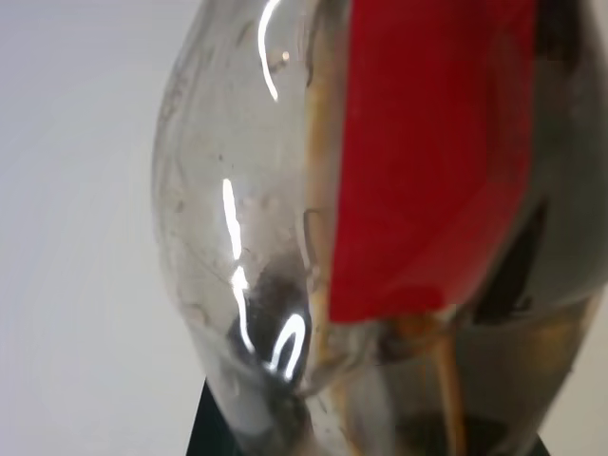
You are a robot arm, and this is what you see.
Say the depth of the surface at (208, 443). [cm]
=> 6.8 cm
